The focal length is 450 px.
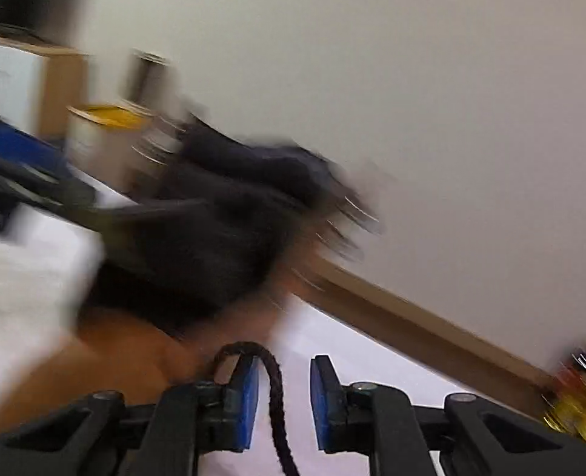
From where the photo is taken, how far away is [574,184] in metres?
1.45

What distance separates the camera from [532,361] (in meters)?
1.68

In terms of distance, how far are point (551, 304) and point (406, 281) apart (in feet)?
2.04

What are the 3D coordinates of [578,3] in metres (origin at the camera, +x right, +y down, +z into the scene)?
(1.047, -0.873, 1.246)

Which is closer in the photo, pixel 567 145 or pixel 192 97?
pixel 567 145

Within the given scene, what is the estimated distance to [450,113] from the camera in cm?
157.1

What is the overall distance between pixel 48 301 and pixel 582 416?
1.78m

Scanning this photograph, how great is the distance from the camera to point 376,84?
1.65 m

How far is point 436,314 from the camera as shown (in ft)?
5.92

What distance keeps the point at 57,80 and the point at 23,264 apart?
7.106 feet

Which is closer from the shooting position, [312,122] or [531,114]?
[531,114]

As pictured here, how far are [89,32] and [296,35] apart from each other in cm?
121.2

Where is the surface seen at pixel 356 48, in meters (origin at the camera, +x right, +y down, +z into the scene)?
(0.248, -0.736, 1.635)

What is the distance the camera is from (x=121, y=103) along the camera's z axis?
2.10 meters

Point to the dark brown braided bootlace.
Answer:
[276, 409]

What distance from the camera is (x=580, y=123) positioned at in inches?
54.25

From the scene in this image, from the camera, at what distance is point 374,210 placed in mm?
1787
